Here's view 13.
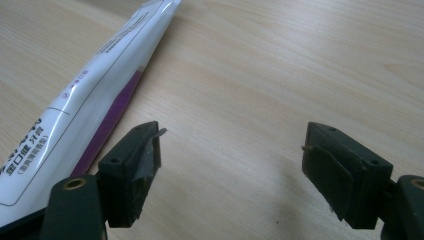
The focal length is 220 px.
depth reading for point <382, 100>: 13.8 cm
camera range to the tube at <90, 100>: 11.6 cm
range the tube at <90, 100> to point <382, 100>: 17.6 cm
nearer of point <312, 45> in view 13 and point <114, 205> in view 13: Point <114, 205> in view 13
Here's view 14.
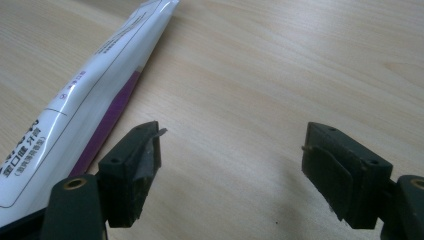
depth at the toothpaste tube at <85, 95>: 11.5 cm
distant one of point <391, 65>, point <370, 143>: Point <391, 65>
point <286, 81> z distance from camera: 14.9 cm
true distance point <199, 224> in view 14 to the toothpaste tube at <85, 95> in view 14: 9.0 cm
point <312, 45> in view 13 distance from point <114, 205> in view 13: 16.6 cm
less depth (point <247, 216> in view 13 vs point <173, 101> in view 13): Point <247, 216> in view 13
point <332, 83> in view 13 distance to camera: 14.7 cm
